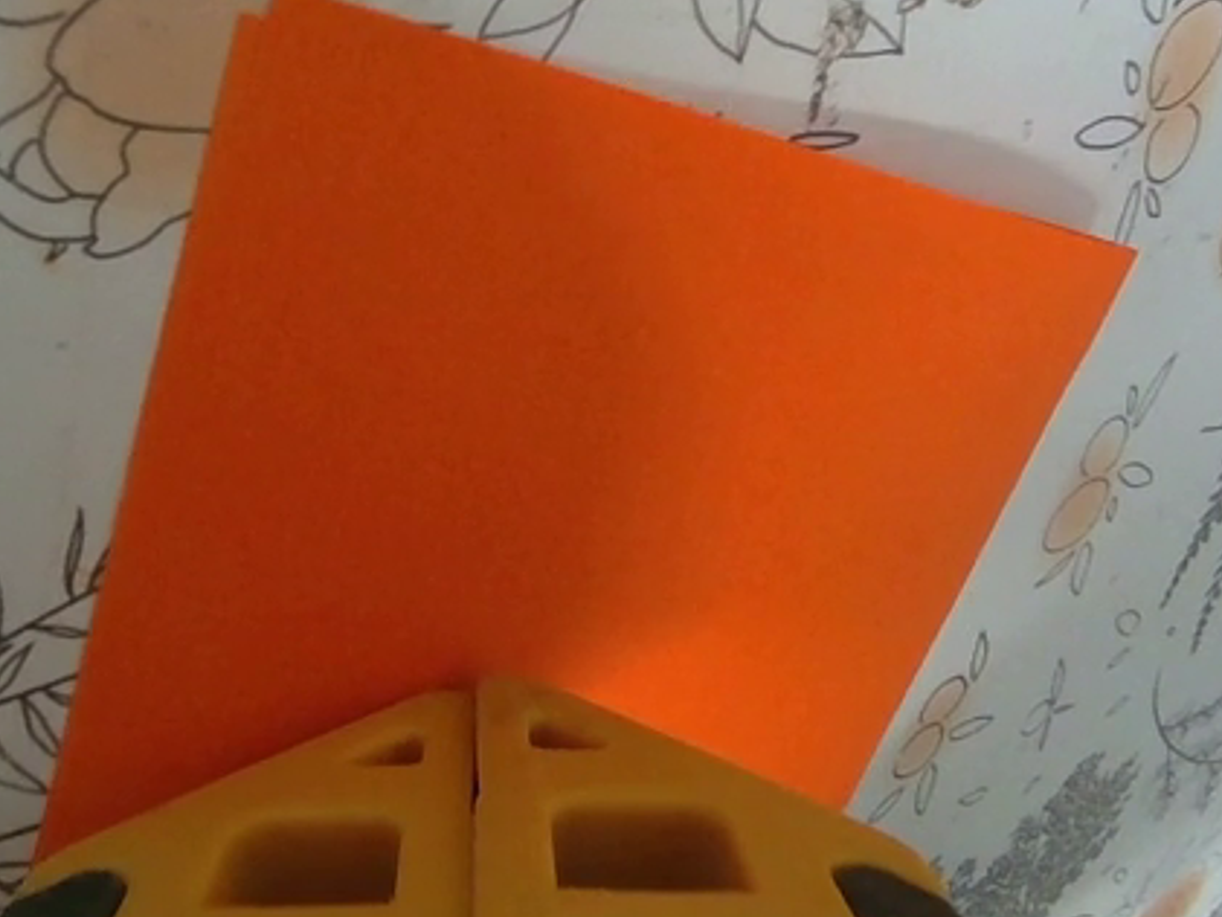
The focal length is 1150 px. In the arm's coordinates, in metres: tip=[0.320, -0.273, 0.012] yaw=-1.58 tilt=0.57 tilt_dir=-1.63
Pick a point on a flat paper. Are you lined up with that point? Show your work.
Flat paper: at (611, 404)
Spot straight below the gripper: (460, 724)
Offset right in the picture ≈ 0.012 m
Offset up in the picture ≈ 0.029 m
Picture right, in the arm's axes = (cos(yaw), sin(yaw)) = (cos(-1.58), sin(-1.58)) = (-0.009, -1.000)
Picture up, in the arm's axes = (-sin(yaw), cos(yaw)) = (1.000, -0.009)
Move = offset right × picture right + offset up × picture up = 0.012 × (-0.009, -1.000) + 0.029 × (1.000, -0.009) = (0.029, -0.012) m
New position = tip + move = (0.320, -0.273) + (0.029, -0.012) = (0.349, -0.285) m
Distance to move = √(0.029² + (-0.012)²) = 0.031 m
Lined up (within 0.02 m)? 0.031 ≥ 0.02, so no
